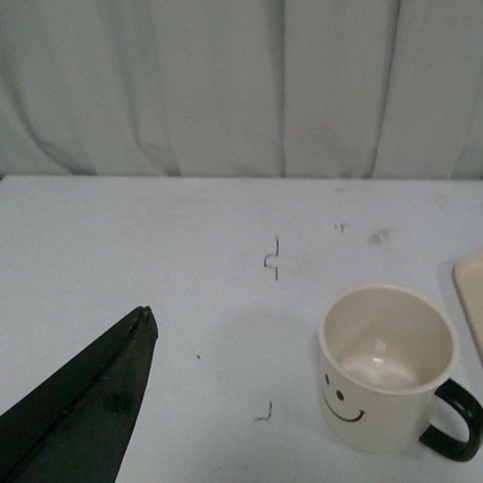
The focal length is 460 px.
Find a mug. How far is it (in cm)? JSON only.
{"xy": [389, 345], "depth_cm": 37.7}
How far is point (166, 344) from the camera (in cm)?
40.3
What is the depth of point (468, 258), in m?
0.487
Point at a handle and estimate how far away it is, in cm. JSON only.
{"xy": [450, 391], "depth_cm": 29.0}
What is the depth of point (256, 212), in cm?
57.2
